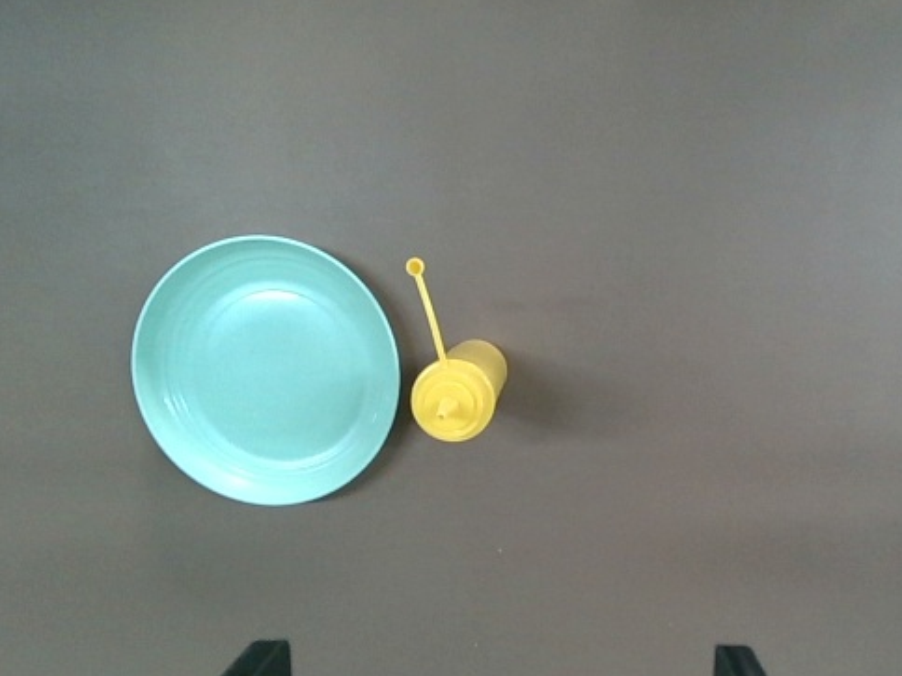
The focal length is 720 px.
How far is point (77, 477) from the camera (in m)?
0.566
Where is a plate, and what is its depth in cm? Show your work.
Position in the image: (263, 343)
Edge pixels: (133, 369), (399, 369)
Size in the image = 399 - 133 = 266 px
Physical size ≈ 19.5 cm
Distance = focal length × physical size / size in the image = 720 × 19.5 / 266 = 52.8 cm
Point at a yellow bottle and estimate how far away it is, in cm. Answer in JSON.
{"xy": [453, 395], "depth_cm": 40.0}
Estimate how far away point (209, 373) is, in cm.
54.6
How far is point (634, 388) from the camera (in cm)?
54.8
